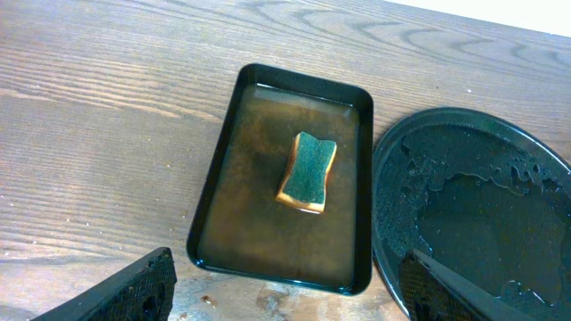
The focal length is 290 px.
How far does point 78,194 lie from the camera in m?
0.32

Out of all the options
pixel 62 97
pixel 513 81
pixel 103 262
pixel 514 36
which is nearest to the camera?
pixel 103 262

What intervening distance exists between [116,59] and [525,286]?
2.003 ft

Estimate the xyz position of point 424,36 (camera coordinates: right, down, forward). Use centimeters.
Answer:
(25.6, -23.6, 54.2)

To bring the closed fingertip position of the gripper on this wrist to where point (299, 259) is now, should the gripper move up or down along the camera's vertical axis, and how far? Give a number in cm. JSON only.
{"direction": "down", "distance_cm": 7.4}

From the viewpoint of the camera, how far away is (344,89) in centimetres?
40.3

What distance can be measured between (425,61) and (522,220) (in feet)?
0.97

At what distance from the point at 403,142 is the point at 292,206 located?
19.4 centimetres

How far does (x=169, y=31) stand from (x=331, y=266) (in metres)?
0.41

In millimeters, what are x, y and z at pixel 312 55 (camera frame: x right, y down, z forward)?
(40, -172, 472)

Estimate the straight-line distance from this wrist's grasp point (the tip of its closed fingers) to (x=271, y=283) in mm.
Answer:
233

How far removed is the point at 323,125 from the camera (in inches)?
16.02

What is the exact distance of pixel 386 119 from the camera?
43.6 centimetres

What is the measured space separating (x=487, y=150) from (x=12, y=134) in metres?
0.63

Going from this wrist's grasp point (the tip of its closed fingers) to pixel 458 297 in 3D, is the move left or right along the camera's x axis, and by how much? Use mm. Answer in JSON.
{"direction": "right", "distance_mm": 40}

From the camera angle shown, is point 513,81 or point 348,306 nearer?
point 348,306

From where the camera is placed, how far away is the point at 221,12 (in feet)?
1.59

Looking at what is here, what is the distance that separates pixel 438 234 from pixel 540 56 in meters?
0.49

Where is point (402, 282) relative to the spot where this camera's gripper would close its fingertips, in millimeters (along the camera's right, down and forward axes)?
(39, 6, 0)

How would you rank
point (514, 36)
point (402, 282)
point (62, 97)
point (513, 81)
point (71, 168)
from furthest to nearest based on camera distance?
point (514, 36) > point (513, 81) > point (62, 97) > point (71, 168) > point (402, 282)

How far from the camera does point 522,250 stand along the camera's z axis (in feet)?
1.21

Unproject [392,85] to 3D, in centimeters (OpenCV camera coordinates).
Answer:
(16.9, -12.4, 47.1)

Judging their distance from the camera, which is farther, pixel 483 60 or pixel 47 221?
pixel 483 60

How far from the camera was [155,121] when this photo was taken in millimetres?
372

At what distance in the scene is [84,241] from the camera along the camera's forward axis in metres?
0.30

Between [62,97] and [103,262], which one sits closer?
[103,262]

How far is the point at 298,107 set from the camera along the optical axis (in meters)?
0.41
